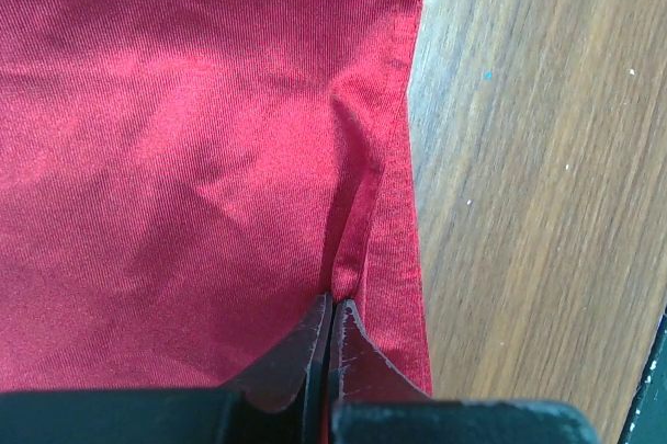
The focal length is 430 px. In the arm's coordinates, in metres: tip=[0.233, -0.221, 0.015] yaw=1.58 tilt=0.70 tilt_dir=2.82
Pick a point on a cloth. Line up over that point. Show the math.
Cloth: at (205, 171)
Spot straight below the gripper: (331, 303)
Offset right in the picture: about -0.040 m
Offset up in the picture: about 0.047 m
Picture right, in the arm's axes = (cos(yaw), sin(yaw)) = (cos(1.58), sin(1.58)) = (-0.009, 1.000)
Picture up, in the arm's axes = (-sin(yaw), cos(yaw)) = (-1.000, -0.009)
Move = offset right * picture right + offset up * picture up = -0.040 * (-0.009, 1.000) + 0.047 * (-1.000, -0.009) = (-0.047, -0.040) m
New position = tip + move = (0.233, -0.221) + (-0.047, -0.040) = (0.186, -0.261) m
Distance to move = sqrt((-0.047)^2 + (-0.040)^2) = 0.062 m
Already lined up (within 0.02 m)? 0.062 >= 0.02, so no
